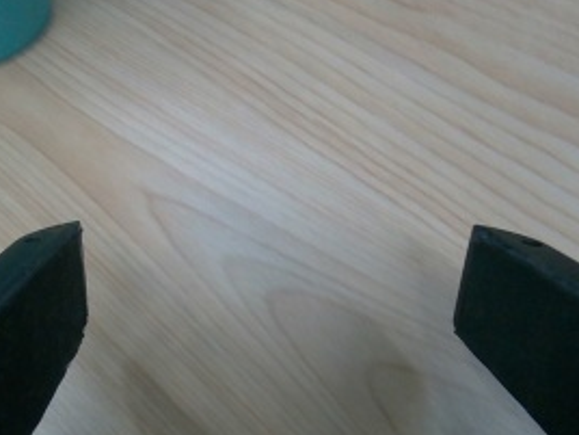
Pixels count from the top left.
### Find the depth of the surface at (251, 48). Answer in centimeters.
17.2 cm

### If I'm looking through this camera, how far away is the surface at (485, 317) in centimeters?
9.0 cm

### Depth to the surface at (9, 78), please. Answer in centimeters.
15.4 cm

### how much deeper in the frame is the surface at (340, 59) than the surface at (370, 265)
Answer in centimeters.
4.1 cm

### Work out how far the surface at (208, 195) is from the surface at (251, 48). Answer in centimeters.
6.6 cm

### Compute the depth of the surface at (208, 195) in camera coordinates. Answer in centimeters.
13.7 cm

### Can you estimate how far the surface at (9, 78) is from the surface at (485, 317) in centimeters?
16.2 cm

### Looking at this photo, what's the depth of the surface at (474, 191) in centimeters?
14.7 cm

